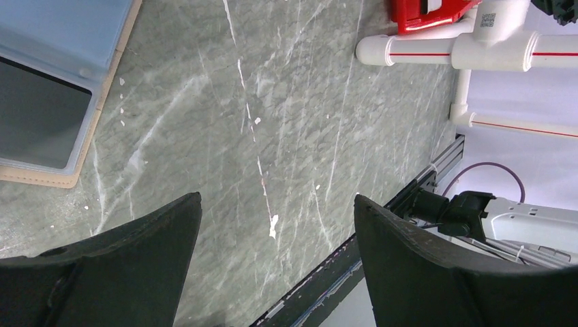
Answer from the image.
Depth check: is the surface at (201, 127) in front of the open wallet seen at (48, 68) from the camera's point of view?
No
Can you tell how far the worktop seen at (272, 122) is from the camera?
Close to 0.316 meters.
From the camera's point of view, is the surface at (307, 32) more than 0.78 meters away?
No
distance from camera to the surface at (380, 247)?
Roughly 0.106 meters from the viewpoint.
